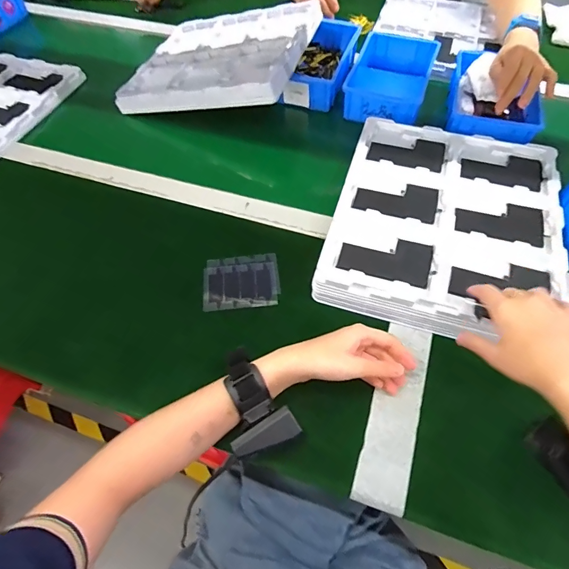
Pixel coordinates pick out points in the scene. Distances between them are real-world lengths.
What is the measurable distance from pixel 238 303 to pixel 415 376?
22.7 centimetres

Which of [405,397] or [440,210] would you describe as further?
[440,210]

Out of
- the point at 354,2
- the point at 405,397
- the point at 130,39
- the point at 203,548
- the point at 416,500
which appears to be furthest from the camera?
the point at 130,39

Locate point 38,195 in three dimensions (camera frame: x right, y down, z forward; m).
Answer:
(-0.403, -0.146, 0.624)

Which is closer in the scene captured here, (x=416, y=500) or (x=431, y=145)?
(x=416, y=500)

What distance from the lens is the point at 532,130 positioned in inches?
21.66

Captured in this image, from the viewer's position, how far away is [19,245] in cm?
61.9

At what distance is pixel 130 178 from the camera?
605 millimetres

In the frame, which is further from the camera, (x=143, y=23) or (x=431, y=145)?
(x=143, y=23)

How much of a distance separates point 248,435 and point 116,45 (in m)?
1.108

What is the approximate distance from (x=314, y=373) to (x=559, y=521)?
0.842ft

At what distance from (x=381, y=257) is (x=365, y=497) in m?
0.258

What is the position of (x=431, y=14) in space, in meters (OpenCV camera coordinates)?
(0.323, -0.594, 0.820)

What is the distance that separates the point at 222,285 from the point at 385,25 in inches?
27.58

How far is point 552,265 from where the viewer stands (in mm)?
438

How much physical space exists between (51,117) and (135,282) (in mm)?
404

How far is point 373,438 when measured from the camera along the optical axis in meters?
0.395

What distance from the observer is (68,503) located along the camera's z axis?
0.322 meters

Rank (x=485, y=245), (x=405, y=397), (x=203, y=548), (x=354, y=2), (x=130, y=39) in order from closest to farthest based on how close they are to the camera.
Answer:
(x=405, y=397) < (x=485, y=245) < (x=203, y=548) < (x=354, y=2) < (x=130, y=39)

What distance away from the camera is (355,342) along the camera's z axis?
0.386 meters

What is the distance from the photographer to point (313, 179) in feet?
2.315

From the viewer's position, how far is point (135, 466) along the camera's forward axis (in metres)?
0.342

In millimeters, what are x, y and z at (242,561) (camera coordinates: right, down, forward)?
(-52, 345, 475)
